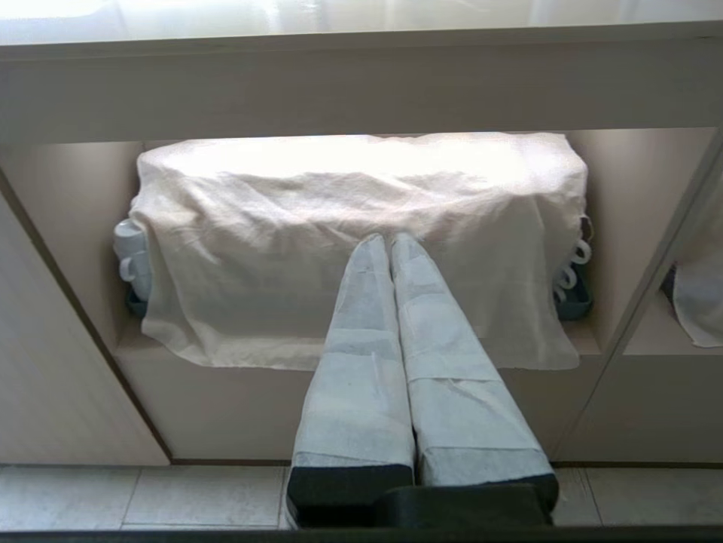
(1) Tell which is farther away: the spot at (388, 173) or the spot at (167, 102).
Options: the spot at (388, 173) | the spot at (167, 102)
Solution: the spot at (388, 173)
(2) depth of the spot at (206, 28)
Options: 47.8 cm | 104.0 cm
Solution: 47.8 cm
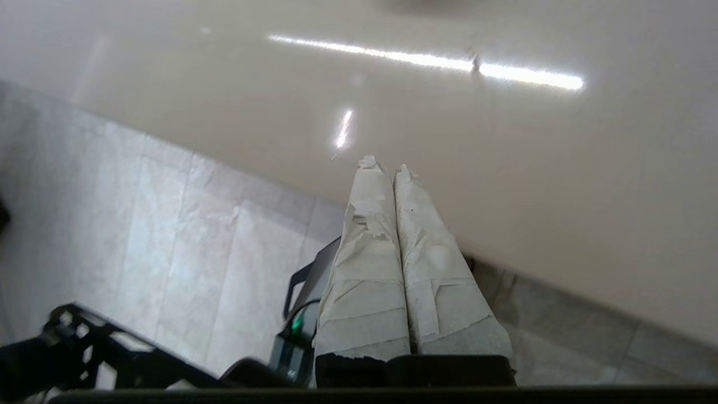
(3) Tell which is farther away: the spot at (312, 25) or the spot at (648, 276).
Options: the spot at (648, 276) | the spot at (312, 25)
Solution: the spot at (312, 25)
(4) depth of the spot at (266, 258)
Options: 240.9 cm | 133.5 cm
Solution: 133.5 cm
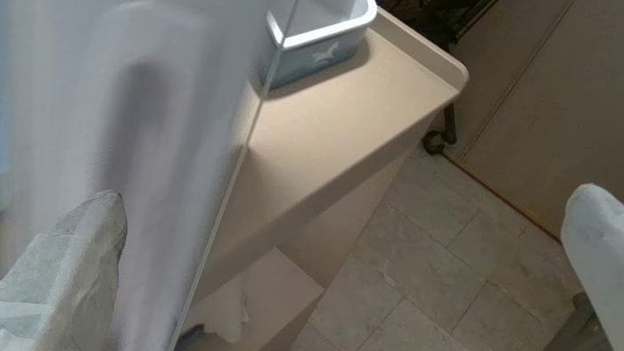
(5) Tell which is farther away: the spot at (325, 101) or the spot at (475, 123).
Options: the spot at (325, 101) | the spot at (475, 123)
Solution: the spot at (475, 123)
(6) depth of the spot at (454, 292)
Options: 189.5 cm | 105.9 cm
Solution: 189.5 cm
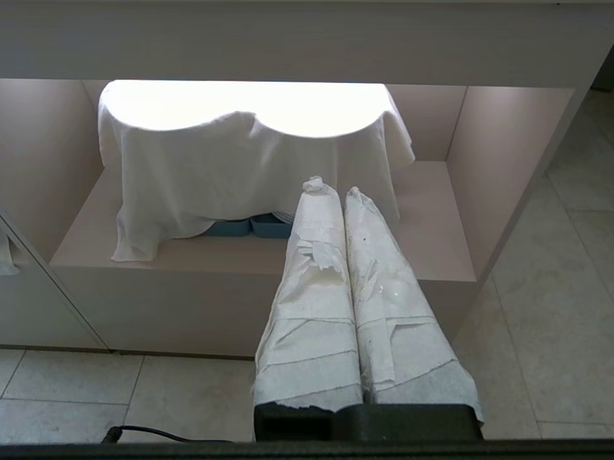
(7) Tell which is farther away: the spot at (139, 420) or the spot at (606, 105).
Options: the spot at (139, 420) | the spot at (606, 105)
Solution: the spot at (606, 105)
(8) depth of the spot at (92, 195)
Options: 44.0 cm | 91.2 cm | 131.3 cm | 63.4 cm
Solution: 91.2 cm
